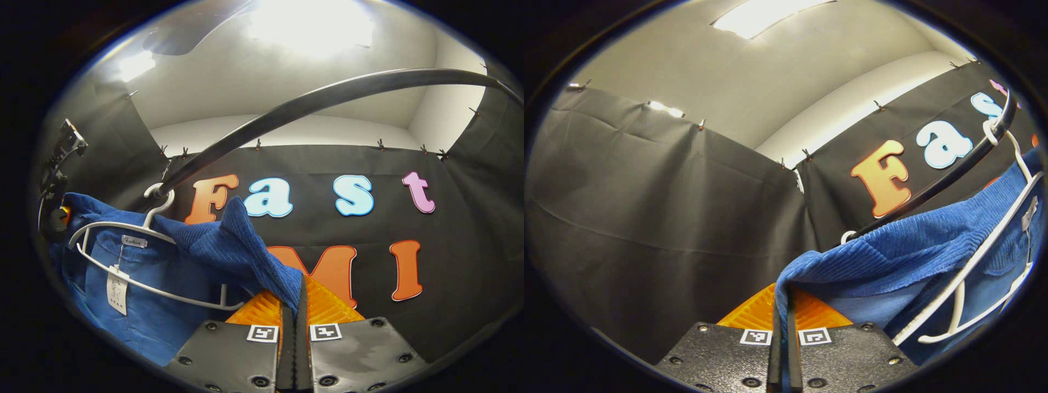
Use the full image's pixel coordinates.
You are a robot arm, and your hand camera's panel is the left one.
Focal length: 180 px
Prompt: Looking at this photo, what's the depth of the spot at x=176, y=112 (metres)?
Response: 1.901m

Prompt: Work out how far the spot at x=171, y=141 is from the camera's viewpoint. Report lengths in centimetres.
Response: 183.5cm

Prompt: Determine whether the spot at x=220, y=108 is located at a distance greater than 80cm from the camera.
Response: Yes

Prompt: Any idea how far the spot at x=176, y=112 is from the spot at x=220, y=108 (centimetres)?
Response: 65.9cm

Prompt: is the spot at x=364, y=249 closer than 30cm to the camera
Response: No

